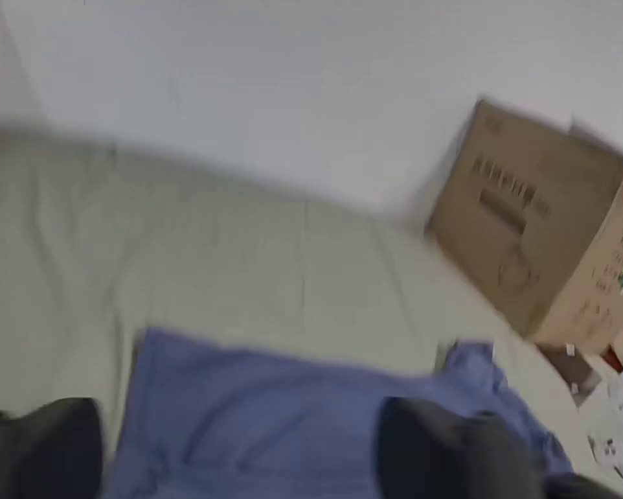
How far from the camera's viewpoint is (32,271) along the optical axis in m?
0.412

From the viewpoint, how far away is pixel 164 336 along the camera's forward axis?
0.424 meters

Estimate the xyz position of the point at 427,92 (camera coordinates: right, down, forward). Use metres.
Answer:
(0.386, -0.491, 1.085)

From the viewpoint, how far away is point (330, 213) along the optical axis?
3.661 feet

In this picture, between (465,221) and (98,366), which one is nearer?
(98,366)

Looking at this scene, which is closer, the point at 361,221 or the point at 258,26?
the point at 258,26

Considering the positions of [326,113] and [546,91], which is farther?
[546,91]

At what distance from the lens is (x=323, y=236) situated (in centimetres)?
92.6

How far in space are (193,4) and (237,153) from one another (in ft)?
1.461

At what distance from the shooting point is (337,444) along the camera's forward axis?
38.2 cm

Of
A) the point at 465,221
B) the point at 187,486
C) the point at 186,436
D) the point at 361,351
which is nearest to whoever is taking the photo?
the point at 187,486

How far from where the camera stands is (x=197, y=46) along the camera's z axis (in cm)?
86.3

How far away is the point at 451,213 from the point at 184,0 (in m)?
1.038

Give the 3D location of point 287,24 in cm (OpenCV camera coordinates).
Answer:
(-4.3, -61.5, 89.1)

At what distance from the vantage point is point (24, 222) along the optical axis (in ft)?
1.626

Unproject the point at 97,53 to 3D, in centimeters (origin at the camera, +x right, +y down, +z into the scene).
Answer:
(-55.8, -54.3, 78.9)

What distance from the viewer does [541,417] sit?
1.886ft

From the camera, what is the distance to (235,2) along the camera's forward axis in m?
0.827

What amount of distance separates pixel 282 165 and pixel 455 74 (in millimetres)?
649

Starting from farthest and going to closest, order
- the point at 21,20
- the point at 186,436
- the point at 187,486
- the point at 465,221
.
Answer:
the point at 465,221
the point at 21,20
the point at 186,436
the point at 187,486

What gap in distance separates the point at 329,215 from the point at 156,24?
73.3 cm

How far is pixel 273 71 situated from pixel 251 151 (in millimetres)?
241

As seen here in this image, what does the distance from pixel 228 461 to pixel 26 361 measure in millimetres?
240
